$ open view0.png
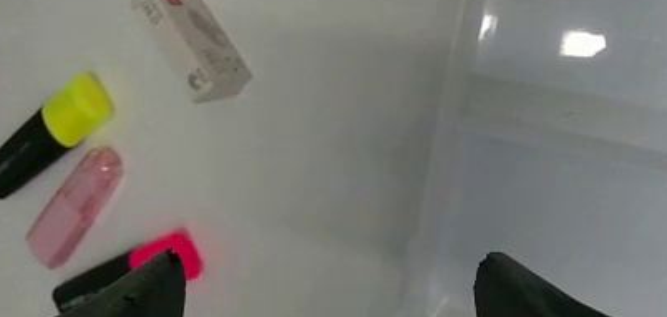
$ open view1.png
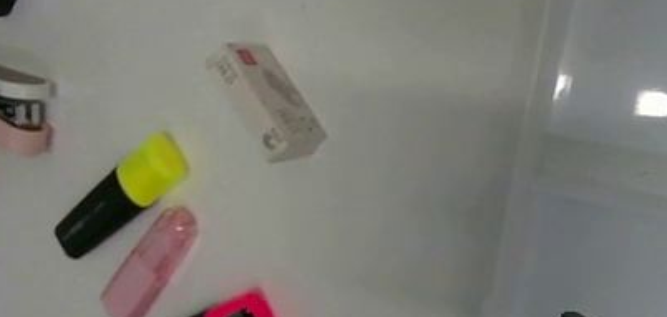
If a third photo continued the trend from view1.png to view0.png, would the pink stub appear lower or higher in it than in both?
higher
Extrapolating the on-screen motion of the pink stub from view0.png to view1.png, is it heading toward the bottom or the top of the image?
the bottom
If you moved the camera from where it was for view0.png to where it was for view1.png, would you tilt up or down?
up
